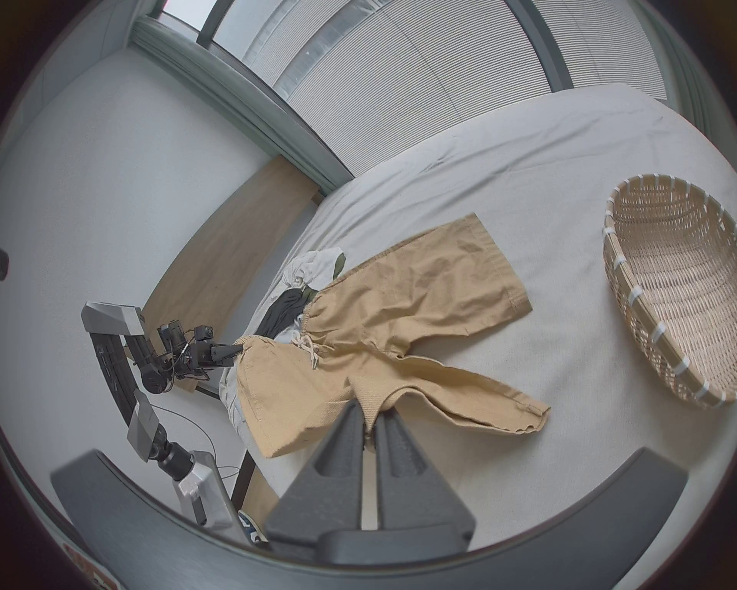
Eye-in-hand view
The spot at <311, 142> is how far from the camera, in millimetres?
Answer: 1041mm
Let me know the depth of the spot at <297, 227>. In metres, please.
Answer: 1.251m
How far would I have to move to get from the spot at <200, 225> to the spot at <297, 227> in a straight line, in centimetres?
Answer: 59.8cm
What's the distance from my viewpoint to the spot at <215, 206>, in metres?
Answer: 0.888m
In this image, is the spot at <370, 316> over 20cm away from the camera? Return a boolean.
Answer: true
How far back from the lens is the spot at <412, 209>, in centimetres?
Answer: 50.0cm
